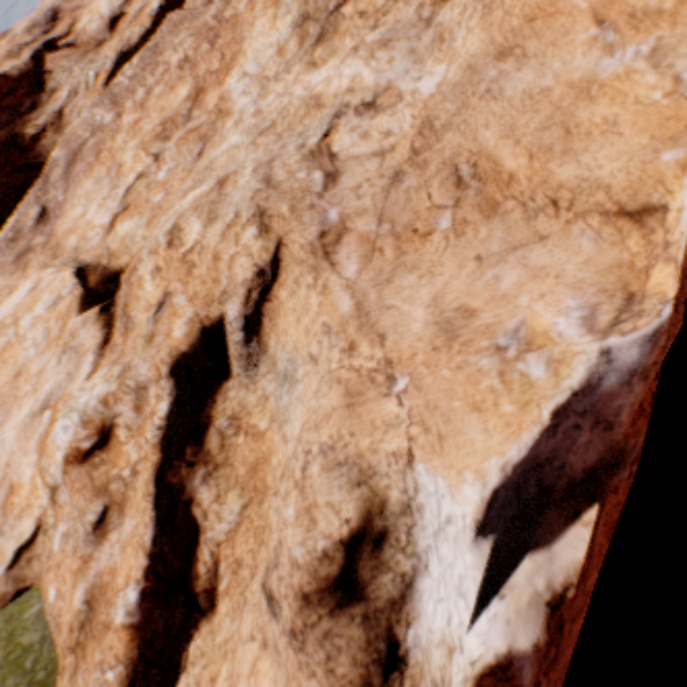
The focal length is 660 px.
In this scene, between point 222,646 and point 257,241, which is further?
point 257,241

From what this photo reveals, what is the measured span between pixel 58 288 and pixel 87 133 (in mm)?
12671

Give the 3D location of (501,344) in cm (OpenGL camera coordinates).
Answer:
(345, 0, -1385)

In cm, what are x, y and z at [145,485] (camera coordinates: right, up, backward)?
(-518, -378, -1946)

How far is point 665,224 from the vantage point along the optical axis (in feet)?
44.6

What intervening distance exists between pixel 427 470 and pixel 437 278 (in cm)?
553

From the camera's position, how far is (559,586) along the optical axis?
11.2m

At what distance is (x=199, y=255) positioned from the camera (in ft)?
71.8

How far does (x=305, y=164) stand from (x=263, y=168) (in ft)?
5.41

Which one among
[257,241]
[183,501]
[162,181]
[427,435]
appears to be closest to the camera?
[427,435]

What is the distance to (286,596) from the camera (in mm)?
14061

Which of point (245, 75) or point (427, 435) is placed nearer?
point (427, 435)

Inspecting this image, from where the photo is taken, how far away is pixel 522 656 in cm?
1058

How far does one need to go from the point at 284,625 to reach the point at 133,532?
263 inches

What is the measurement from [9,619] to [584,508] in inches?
693

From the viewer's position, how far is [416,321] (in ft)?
50.6

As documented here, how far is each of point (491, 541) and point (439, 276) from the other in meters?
7.28

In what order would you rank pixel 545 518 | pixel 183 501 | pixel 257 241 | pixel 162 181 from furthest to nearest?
pixel 162 181, pixel 257 241, pixel 183 501, pixel 545 518

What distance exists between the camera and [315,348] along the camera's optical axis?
17.4 m

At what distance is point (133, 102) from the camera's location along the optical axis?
120 ft

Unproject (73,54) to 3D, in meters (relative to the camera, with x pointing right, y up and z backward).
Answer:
(-20.11, 22.24, -53.03)

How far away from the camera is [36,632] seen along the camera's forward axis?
68.0 ft

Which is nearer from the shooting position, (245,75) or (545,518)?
(545,518)
